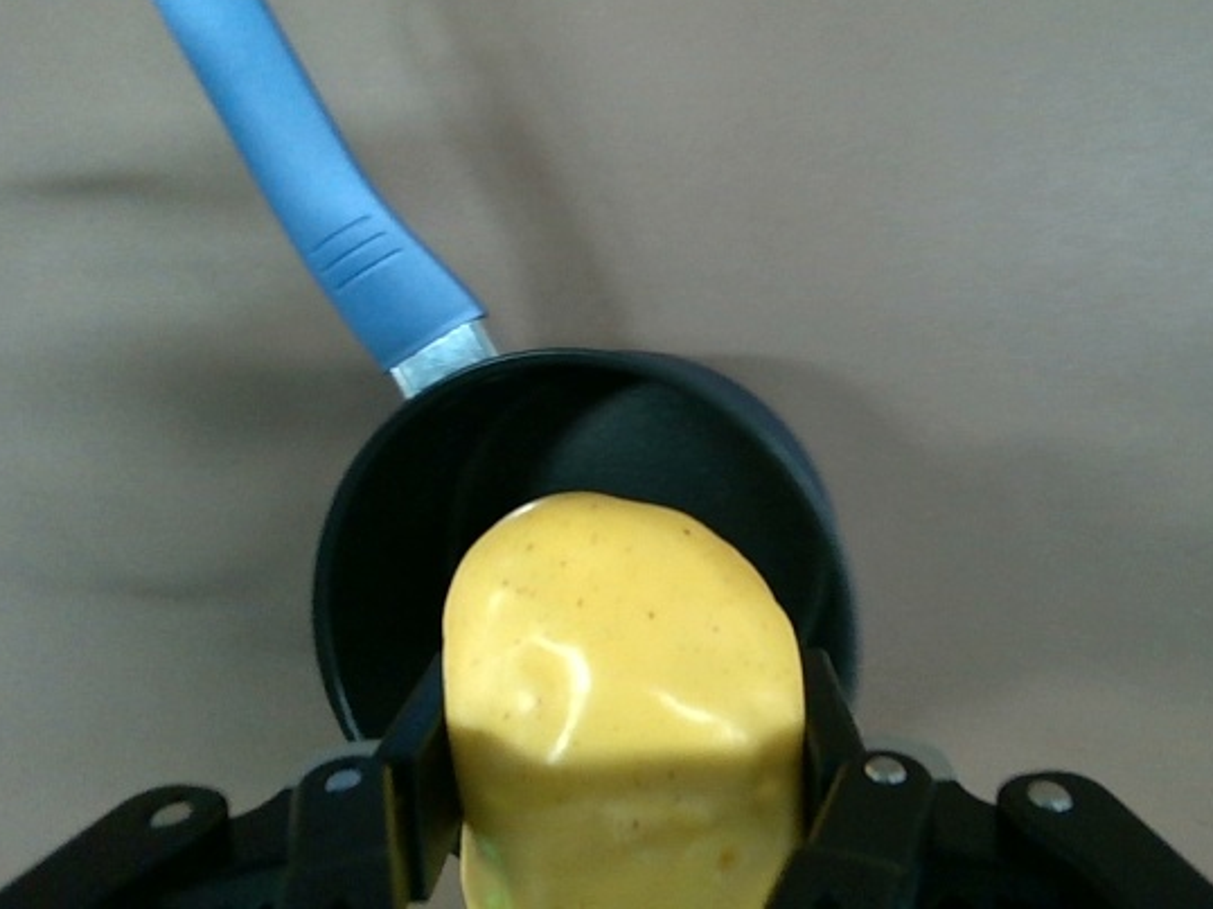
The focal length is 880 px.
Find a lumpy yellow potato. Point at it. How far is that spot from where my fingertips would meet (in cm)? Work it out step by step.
Where the fingertips would meet: pixel (633, 689), depth: about 16.4 cm
Lumpy yellow potato: pixel (627, 704), depth: about 12.5 cm
Forward = object depth - fingertip depth = 12.5 - 16.4 = -3.9 cm
Right of the fingertips: about 0.2 cm
Down from the fingertips: about -1.2 cm
Total distance = sqrt(forward^2 + right^2 + down^2) = sqrt((-3.9)^2 + 0.2^2 + (-1.2)^2) = 4.1 cm
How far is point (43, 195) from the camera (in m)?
0.379
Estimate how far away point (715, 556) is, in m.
0.144
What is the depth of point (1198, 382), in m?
0.306
